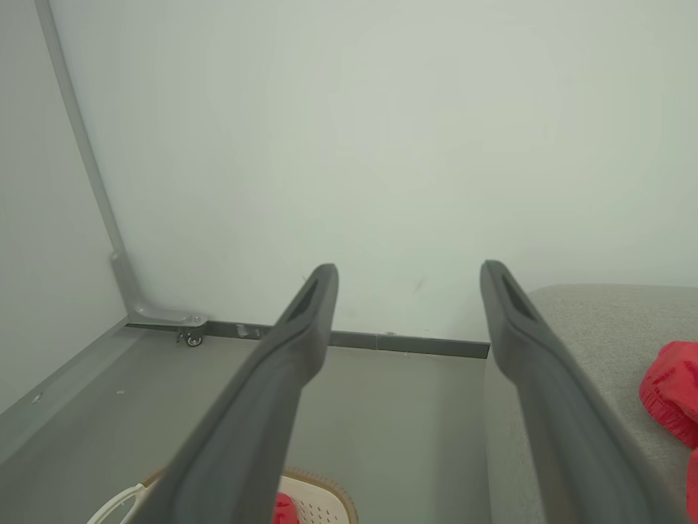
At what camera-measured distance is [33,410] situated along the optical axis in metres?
0.770

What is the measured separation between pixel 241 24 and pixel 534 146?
22.92 inches

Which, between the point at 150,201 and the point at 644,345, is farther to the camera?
the point at 150,201

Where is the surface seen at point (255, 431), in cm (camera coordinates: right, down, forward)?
(-1.7, 3.2, 6.7)

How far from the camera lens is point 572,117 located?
599mm

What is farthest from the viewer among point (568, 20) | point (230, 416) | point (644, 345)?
point (568, 20)

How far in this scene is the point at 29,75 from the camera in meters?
0.797

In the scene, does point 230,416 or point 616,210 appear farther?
point 616,210

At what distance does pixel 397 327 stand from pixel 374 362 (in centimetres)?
10.5

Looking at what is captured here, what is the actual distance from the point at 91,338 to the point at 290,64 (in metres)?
0.778

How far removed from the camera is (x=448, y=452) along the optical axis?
650mm

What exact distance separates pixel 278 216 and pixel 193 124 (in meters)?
0.254

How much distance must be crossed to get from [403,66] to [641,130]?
43.2cm

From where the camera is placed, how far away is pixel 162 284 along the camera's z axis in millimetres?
1024

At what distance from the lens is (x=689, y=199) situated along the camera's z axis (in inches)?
23.27

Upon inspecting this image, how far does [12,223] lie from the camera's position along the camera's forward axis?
756mm

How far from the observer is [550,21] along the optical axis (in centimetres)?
55.4

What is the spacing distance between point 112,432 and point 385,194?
755mm

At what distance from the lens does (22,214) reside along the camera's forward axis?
2.547 ft

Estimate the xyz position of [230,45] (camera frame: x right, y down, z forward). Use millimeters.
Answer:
(-220, -408, 727)

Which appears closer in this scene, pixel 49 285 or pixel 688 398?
pixel 688 398

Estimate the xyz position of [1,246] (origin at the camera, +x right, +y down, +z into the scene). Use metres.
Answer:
(-0.659, -0.028, 0.734)

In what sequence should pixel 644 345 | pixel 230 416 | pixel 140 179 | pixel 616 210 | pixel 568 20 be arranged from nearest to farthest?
pixel 230 416
pixel 644 345
pixel 568 20
pixel 616 210
pixel 140 179
